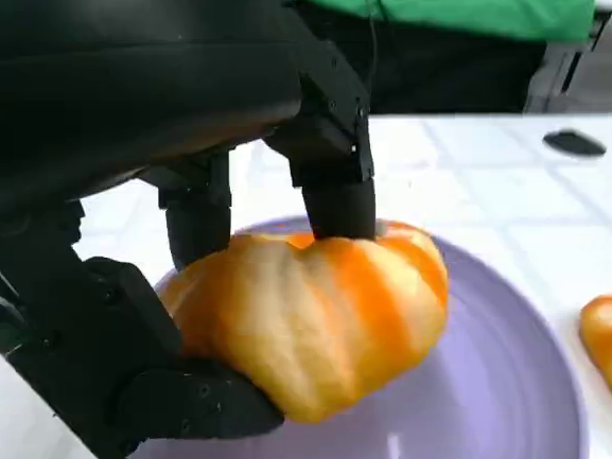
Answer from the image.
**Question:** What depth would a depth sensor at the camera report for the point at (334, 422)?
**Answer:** 18.1 cm

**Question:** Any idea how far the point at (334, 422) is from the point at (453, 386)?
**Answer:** 6.0 cm

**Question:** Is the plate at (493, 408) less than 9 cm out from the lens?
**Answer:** no

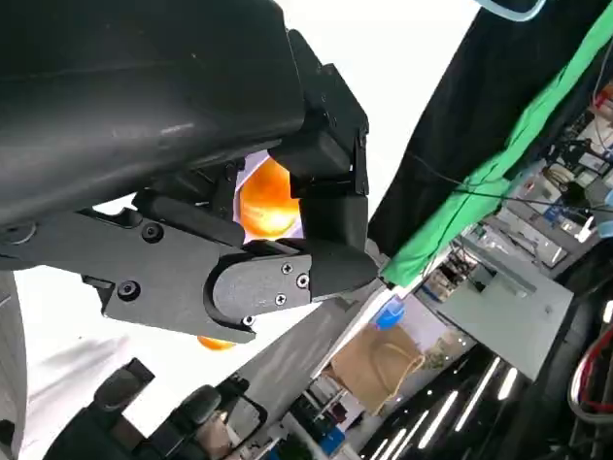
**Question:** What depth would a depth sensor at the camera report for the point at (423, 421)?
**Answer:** 524.0 cm

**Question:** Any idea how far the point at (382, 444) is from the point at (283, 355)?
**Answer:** 251.7 cm

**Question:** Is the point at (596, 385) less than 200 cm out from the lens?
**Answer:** no

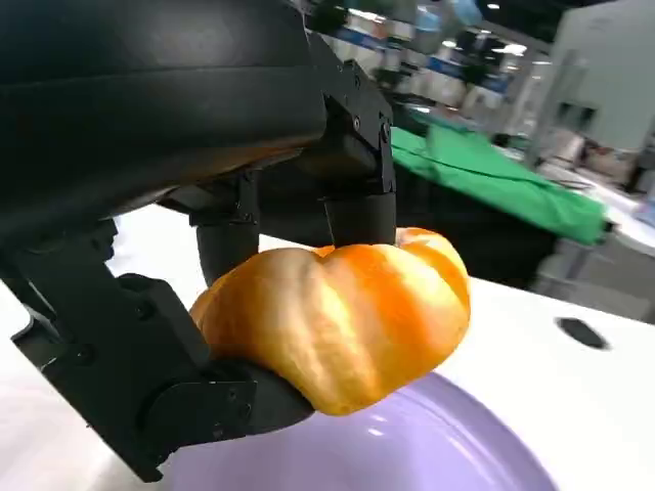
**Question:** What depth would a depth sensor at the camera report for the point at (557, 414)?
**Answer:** 31.6 cm

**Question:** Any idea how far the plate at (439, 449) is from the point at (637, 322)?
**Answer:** 47.4 cm

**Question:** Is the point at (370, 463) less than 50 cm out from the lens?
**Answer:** yes

